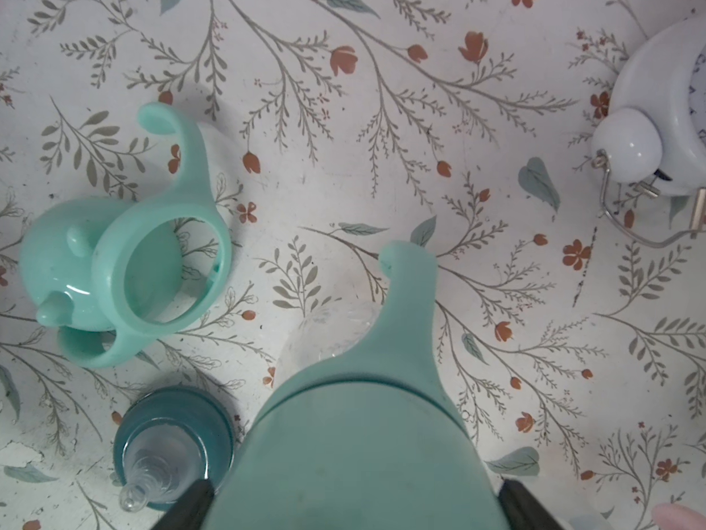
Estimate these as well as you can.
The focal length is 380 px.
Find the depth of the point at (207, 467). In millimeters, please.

The estimated depth of the point at (207, 467) from the camera is 211 mm.

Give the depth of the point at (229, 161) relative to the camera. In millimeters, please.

The point at (229, 161) has a depth from the camera of 224 mm.

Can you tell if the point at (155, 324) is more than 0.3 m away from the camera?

no

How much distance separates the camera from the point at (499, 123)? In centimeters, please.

Measured from the camera, the point at (499, 123) is 22.6 cm away.

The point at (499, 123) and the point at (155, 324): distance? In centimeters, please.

The 3D distance between the point at (499, 123) and the point at (155, 324) comes to 21.4 cm.

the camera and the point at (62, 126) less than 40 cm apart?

yes

